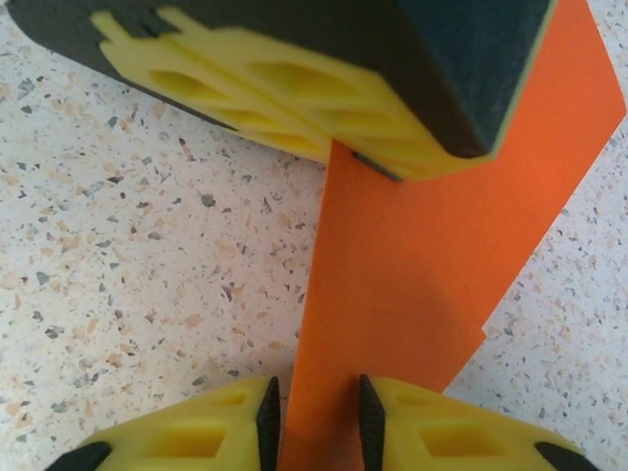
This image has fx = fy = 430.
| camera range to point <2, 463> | 0.088 m. |
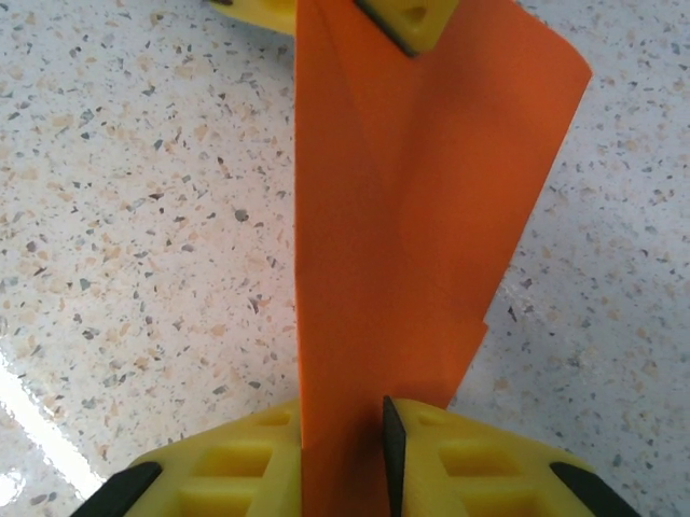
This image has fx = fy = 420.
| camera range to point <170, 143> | 0.116 m. |
